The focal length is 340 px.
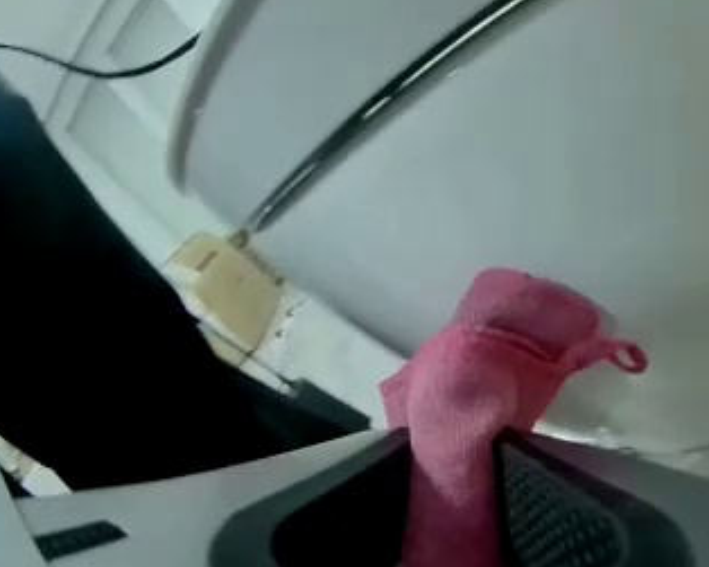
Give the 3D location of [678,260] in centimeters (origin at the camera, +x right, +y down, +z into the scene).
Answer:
(14.7, -1.0, 11.1)

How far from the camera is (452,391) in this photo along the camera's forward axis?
9.4 centimetres

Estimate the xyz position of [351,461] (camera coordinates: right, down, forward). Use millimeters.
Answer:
(-3, 45, 83)

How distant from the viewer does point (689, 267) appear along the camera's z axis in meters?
0.11

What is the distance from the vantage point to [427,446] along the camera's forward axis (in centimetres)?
9.4

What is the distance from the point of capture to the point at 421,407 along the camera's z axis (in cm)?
9.7

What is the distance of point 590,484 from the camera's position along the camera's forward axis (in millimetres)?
55

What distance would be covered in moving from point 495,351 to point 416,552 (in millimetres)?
73

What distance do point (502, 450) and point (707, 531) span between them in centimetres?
5.9

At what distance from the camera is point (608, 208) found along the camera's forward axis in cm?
11.3

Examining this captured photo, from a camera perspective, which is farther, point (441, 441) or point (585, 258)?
point (585, 258)

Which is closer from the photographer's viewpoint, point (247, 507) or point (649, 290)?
point (247, 507)

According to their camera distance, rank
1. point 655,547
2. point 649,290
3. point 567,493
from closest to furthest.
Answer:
1. point 655,547
2. point 567,493
3. point 649,290

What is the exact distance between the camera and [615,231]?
0.383ft

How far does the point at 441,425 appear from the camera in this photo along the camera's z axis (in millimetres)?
93

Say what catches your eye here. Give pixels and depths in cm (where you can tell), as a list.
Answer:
- pink cloth [479, 423]: 9.0 cm
- curved white toilet bowl [683, 82]
